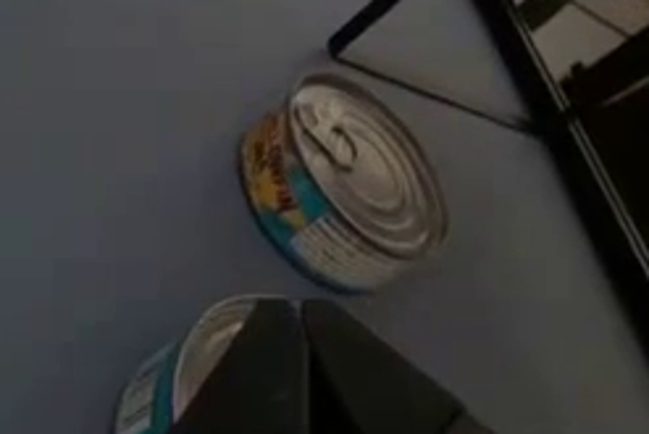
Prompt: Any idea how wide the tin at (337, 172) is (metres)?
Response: 0.077 m

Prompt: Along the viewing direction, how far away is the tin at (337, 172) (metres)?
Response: 0.317 m

